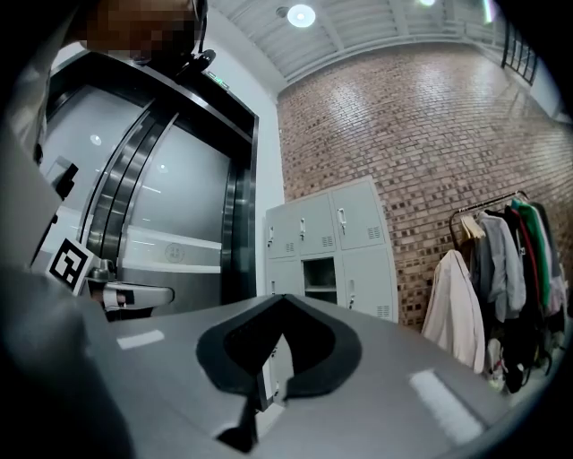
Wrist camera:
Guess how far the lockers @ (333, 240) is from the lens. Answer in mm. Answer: 786
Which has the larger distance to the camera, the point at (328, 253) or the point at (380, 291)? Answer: point at (328, 253)
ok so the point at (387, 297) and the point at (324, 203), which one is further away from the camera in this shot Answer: point at (324, 203)
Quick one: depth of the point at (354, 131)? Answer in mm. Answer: 1239
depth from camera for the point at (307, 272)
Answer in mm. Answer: 892
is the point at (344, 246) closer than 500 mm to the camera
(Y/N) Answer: N
